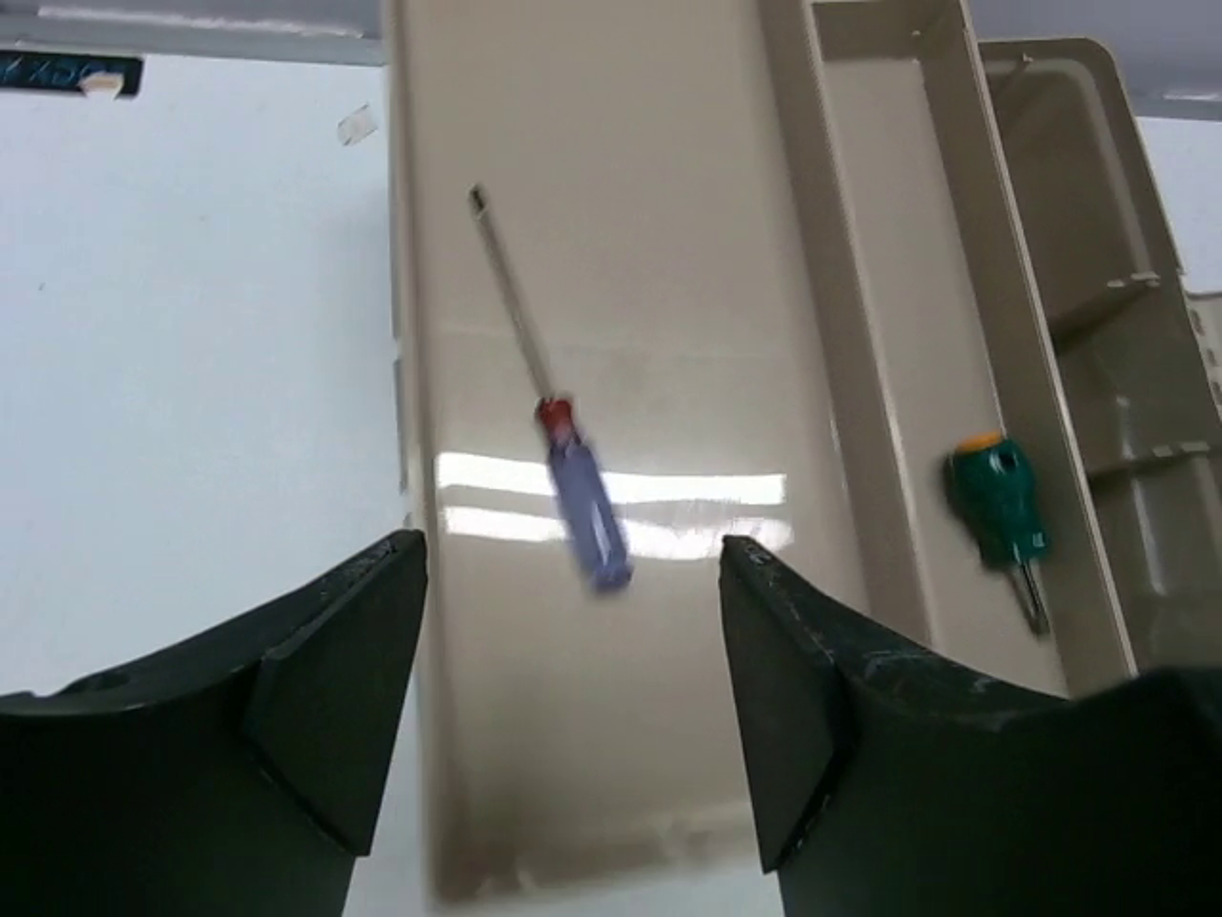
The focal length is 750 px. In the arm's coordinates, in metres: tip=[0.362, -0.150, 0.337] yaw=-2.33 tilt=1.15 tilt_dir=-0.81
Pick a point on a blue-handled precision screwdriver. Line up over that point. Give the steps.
Blue-handled precision screwdriver: pixel (575, 488)
Going straight down, the gripper lands at: (544, 601)
Error right in the image ≈ 0.010 m
Error up in the image ≈ 0.039 m
Image right, in the arm's axes = (cos(yaw), sin(yaw)) = (cos(-2.33), sin(-2.33)) = (-0.688, -0.725)
Image up, in the arm's axes = (-sin(yaw), cos(yaw)) = (0.725, -0.688)
Move = error right × image right + error up × image up = 0.010 × (-0.688, -0.725) + 0.039 × (0.725, -0.688) = (0.021, -0.034) m
Target = tip + move = (0.362, -0.150) + (0.021, -0.034) = (0.383, -0.184) m
Length of the move = √(0.021² + (-0.034)²) = 0.040 m
Lined up before moving (within 0.02 m)? 0.040 ≥ 0.02, so no
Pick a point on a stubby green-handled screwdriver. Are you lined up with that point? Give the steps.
Stubby green-handled screwdriver: pixel (997, 501)
Going straight down, the gripper lands at: (544, 601)
Error right in the image ≈ 0.204 m
Error up in the image ≈ 0.051 m
Image right, in the arm's axes = (cos(yaw), sin(yaw)) = (cos(-2.33), sin(-2.33)) = (-0.688, -0.725)
Image up, in the arm's axes = (-sin(yaw), cos(yaw)) = (0.725, -0.688)
Move = error right × image right + error up × image up = 0.204 × (-0.688, -0.725) + 0.051 × (0.725, -0.688) = (-0.103, -0.183) m
Target = tip + move = (0.362, -0.150) + (-0.103, -0.183) = (0.259, -0.333) m
Length of the move = √((-0.103)² + (-0.183)²) = 0.210 m
Lined up (within 0.02 m)? 0.210 ≥ 0.02, so no
